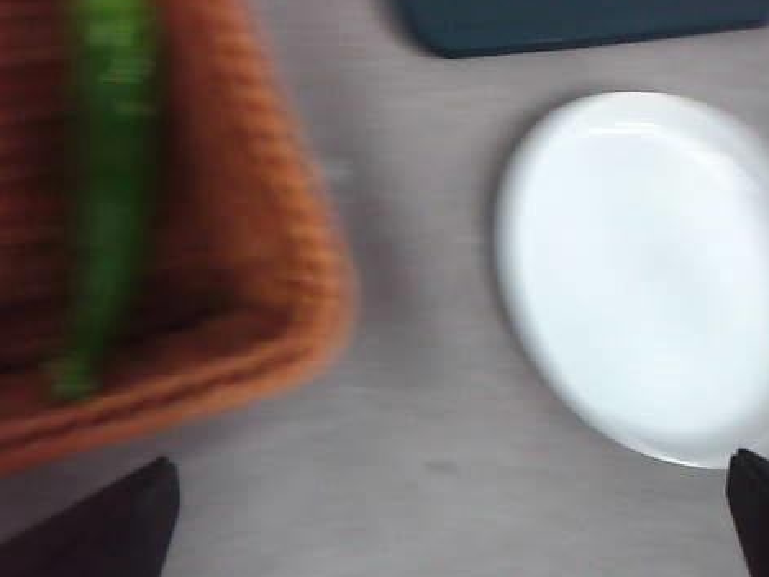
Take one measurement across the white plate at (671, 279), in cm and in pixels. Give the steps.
Physical span ≈ 19.0 cm
Edges: (632, 93), (711, 467)
Apparent span = √((711 − 632)² + (467 − 93)²) = 382 px
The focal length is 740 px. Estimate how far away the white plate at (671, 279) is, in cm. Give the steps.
Distance = focal length × physical span / apparent span = 740 × 19.0 / 382 = 36.8 cm
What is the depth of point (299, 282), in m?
0.25
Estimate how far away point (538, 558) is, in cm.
32.2
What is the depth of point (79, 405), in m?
0.22
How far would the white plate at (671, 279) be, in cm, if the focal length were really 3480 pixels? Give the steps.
Distance = focal length × physical span / apparent span = 3480 × 19.0 / 382 = 173.1 cm
